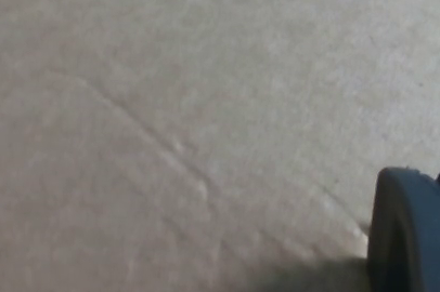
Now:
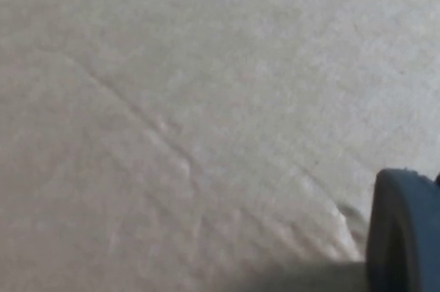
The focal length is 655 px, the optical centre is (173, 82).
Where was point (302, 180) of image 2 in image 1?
[323, 199]
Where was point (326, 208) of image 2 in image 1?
[348, 228]
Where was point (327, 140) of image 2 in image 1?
[347, 157]
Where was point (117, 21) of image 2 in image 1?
[130, 40]
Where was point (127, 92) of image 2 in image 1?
[141, 113]
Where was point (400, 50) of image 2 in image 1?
[418, 62]
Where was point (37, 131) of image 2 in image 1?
[52, 155]
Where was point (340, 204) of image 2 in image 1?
[362, 224]
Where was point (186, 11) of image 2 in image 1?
[199, 28]
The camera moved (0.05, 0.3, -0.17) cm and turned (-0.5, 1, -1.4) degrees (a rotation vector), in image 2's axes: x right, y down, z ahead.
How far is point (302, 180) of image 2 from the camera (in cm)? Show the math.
Same point in image 1: (323, 199)
Lens distortion: small
Without the rotation = (323, 199) rotated by (0.5, -1, 1.4) degrees = (308, 196)
Disparity in y = 196 - 180 = 16 px
Pixels from centre = 196 - 82 = 114 px
Depth = (focal length * move down - pixels from centre * move ahead) / disparity = (655 * 0.3 - 114 * (-0.17)) / 16 = (196.5 - (-19.38)) / 16 = 215.88 / 16 = 13.5 cm
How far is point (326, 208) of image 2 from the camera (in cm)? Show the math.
Same point in image 1: (348, 228)
Lens distortion: small
Without the rotation = (348, 228) rotated by (0.5, -1, 1.4) degrees = (332, 225)
Disparity in y = 225 - 208 = 17 px
Pixels from centre = 225 - 82 = 143 px
Depth = (focal length * move down - pixels from centre * move ahead) / disparity = (655 * 0.3 - 143 * (-0.17)) / 17 = (196.5 - (-24.31)) / 17 = 220.81 / 17 = 13.0 cm
